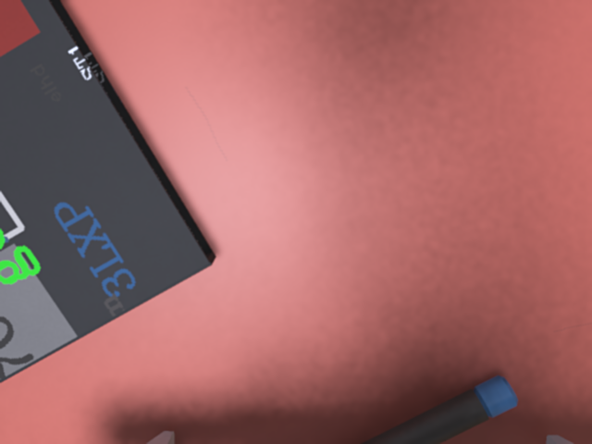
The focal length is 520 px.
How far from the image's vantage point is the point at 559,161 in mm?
138

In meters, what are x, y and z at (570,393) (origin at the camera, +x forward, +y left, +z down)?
(0.150, -0.079, 0.049)

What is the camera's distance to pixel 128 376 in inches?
5.75

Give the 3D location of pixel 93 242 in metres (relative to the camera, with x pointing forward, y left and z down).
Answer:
(0.129, 0.050, 0.005)

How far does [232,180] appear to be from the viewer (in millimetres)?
137

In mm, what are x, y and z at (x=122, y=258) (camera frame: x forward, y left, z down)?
(130, 43, 9)

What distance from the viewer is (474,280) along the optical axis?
0.470 ft

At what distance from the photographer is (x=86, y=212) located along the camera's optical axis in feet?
0.419

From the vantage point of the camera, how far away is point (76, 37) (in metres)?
0.129

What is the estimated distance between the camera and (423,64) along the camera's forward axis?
0.436 feet

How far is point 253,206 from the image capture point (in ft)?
0.454

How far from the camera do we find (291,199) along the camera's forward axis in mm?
138
